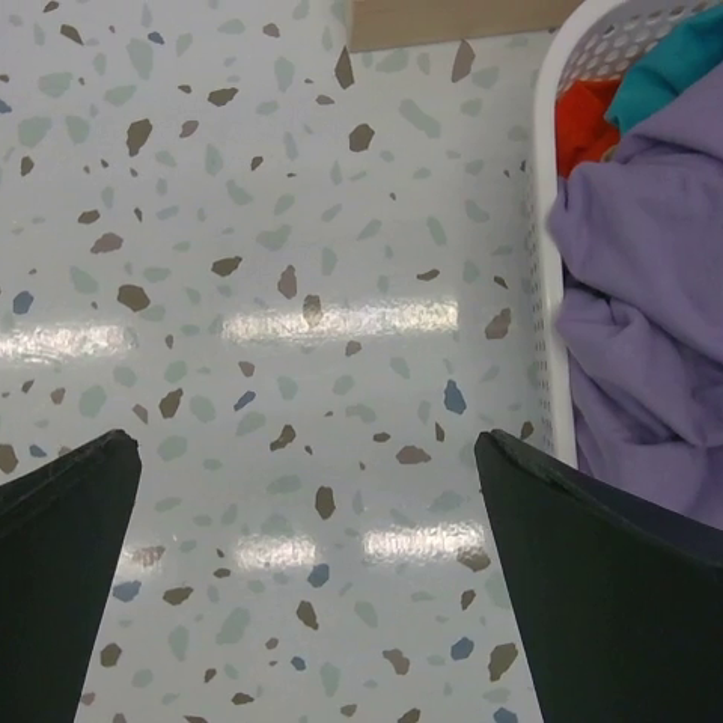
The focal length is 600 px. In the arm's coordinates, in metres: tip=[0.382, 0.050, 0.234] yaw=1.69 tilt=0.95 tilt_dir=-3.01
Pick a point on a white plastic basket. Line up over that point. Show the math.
White plastic basket: at (607, 33)
Going straight down, the gripper lands at: (316, 423)
Error right in the picture ≈ 0.152 m
Error up in the picture ≈ 0.203 m
Picture right, in the arm's axes = (cos(yaw), sin(yaw)) = (cos(1.69), sin(1.69)) = (-0.119, 0.993)
Picture up, in the arm's axes = (-sin(yaw), cos(yaw)) = (-0.993, -0.119)
Move = error right · picture right + error up · picture up = 0.152 · (-0.119, 0.993) + 0.203 · (-0.993, -0.119) = (-0.220, 0.127) m
Goal = tip + move = (0.382, 0.050) + (-0.220, 0.127) = (0.162, 0.177) m
Length of the move = √((-0.220)² + 0.127²) = 0.254 m
Lined up before the move (within 0.02 m)? 0.254 ≥ 0.02, so no
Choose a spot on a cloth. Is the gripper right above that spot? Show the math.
Cloth: at (701, 41)
Going straight down, the gripper lands at: (316, 423)
Error right in the picture ≈ 0.200 m
Error up in the picture ≈ 0.198 m
Picture right, in the arm's axes = (cos(yaw), sin(yaw)) = (cos(1.69), sin(1.69)) = (-0.119, 0.993)
Picture up, in the arm's axes = (-sin(yaw), cos(yaw)) = (-0.993, -0.119)
Move = error right · picture right + error up · picture up = 0.200 · (-0.119, 0.993) + 0.198 · (-0.993, -0.119) = (-0.220, 0.175) m
Goal = tip + move = (0.382, 0.050) + (-0.220, 0.175) = (0.162, 0.225) m
Length of the move = √((-0.220)² + 0.175²) = 0.281 m
Lined up (within 0.02 m)? 0.281 ≥ 0.02, so no
